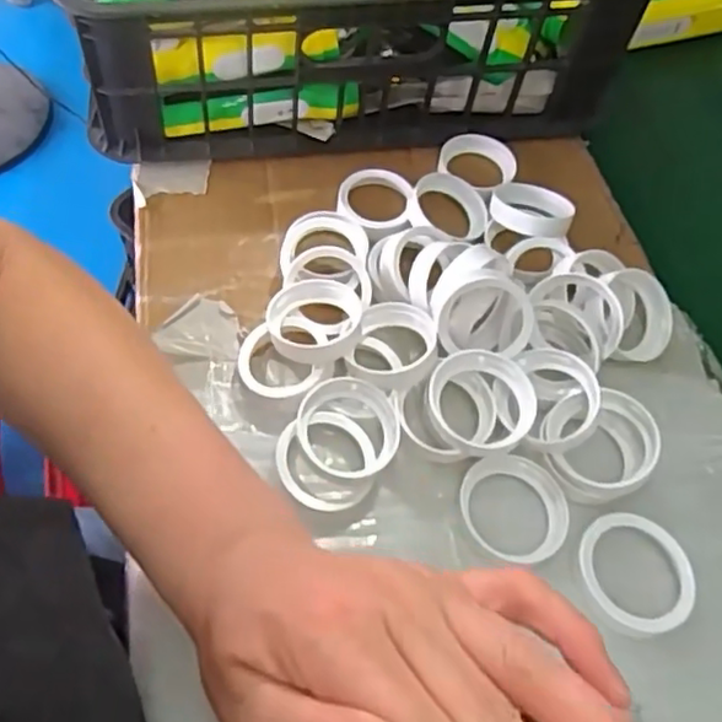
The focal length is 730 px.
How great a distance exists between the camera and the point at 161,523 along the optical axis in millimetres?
298

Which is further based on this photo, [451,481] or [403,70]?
[403,70]

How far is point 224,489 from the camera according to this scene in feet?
1.01

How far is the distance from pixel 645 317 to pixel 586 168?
0.14m

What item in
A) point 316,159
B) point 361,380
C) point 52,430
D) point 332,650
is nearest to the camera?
point 332,650

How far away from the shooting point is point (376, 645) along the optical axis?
224 mm

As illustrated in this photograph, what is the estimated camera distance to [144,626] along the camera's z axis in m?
0.37

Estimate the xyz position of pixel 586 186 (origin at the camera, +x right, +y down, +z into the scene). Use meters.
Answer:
(0.160, -0.129, 0.531)

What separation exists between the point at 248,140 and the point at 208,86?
0.06m

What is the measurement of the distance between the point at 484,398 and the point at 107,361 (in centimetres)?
20.5

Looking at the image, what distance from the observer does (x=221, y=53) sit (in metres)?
0.44

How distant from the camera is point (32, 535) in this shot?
25.8cm

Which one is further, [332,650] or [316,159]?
[316,159]

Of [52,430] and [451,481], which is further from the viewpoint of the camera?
[451,481]

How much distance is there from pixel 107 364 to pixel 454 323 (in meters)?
0.20

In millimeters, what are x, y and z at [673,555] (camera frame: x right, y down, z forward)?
(147, 88, 395)

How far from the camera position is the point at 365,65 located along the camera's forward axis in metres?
0.46

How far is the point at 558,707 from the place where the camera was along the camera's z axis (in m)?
0.22

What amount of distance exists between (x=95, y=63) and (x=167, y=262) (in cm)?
13.6

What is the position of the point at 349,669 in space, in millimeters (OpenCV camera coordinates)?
(-5, 82, 220)

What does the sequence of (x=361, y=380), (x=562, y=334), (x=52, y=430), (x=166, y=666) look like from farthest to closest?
(x=562, y=334) > (x=361, y=380) > (x=166, y=666) > (x=52, y=430)

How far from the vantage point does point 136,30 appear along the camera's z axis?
15.64 inches

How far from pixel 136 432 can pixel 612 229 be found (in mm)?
359
